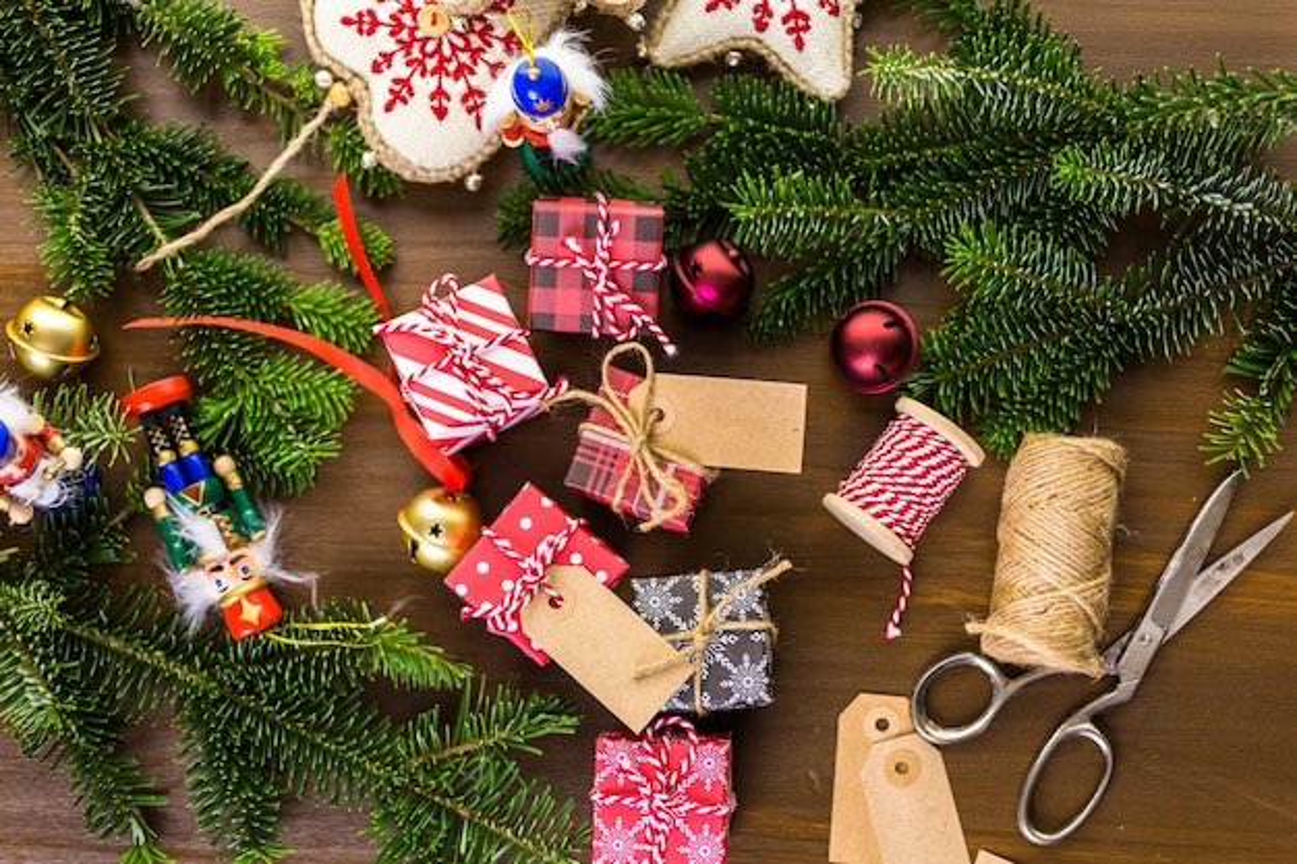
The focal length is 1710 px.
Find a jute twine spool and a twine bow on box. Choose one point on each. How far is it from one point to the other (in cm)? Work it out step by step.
Jute twine spool: at (1055, 554), depth ≈ 69.2 cm
Twine bow on box: at (467, 361), depth ≈ 70.3 cm
Gap in the image plane ≈ 25.2 cm
Depth gap = 70.3 - 69.2 = 1.1 cm
Distance = √(gap in the image plane² + depth gap²) = √(25.2² + 1.1²) = 25.2 cm
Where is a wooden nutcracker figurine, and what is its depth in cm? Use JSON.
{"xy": [208, 521], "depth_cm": 71.6}
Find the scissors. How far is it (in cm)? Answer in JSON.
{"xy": [1117, 657], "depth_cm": 71.6}
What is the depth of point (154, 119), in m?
0.744
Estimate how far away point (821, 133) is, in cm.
70.3
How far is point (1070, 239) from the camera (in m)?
0.703
